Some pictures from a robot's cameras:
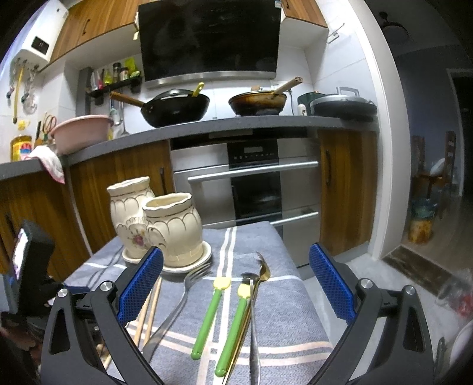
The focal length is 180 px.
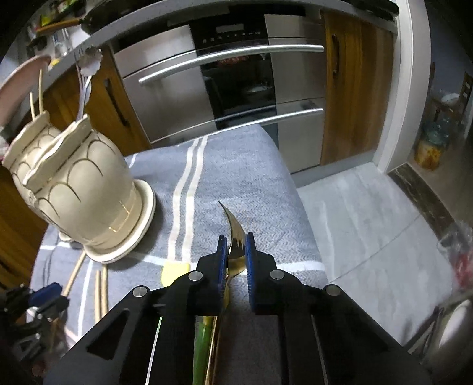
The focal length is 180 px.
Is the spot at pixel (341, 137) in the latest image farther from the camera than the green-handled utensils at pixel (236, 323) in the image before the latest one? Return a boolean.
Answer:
True
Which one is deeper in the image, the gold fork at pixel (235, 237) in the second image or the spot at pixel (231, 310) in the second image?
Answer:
The gold fork at pixel (235, 237) in the second image
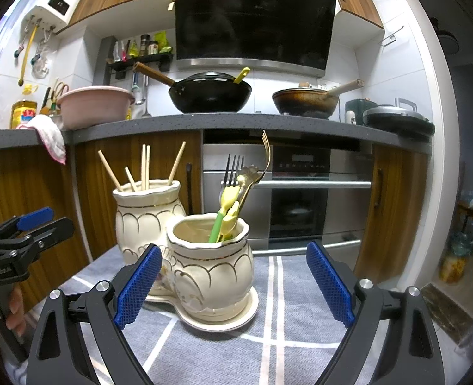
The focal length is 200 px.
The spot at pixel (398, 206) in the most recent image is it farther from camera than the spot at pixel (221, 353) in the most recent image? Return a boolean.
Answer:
True
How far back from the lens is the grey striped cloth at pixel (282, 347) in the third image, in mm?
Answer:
153 mm
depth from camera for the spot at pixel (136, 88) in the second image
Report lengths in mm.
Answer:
353 mm
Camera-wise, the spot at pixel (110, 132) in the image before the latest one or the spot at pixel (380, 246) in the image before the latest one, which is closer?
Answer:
The spot at pixel (110, 132) in the image before the latest one
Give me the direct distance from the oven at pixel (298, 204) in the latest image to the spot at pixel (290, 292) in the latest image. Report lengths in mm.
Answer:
374 mm
